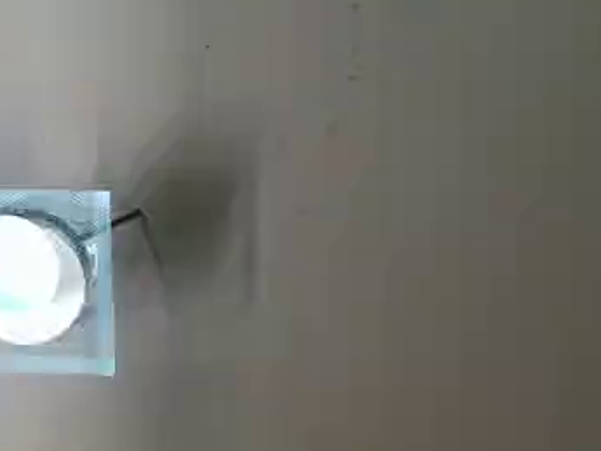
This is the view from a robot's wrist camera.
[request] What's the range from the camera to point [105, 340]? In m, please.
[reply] 0.440 metres
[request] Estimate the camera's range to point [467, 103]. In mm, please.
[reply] 578 millimetres
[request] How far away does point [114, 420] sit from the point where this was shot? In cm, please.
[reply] 57.5 centimetres
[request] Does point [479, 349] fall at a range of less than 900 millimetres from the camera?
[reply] yes
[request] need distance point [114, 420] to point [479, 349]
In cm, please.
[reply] 32.7 centimetres
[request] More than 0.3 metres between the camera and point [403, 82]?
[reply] yes
